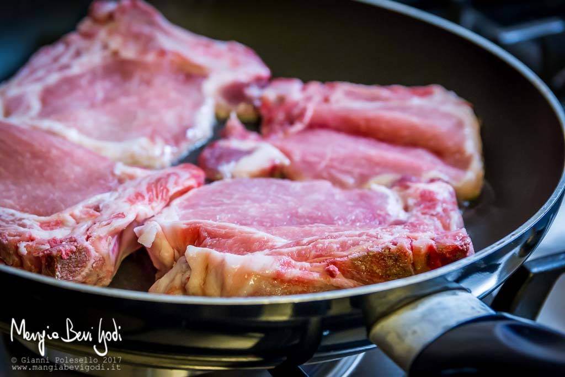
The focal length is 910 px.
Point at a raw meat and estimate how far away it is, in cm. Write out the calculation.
Pixel: (300, 237)
Edges: (139, 241), (463, 228)
Size in pixels = sqrt((463 - 139)^2 + (241 - 228)^2) = 324 px
Actual size: about 13.5 cm
Depth = focal length * actual size / size in pixels = 910 * 13.5 / 324 = 37.9 cm
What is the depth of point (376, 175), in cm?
44.9
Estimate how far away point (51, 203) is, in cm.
41.3
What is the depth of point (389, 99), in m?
0.501
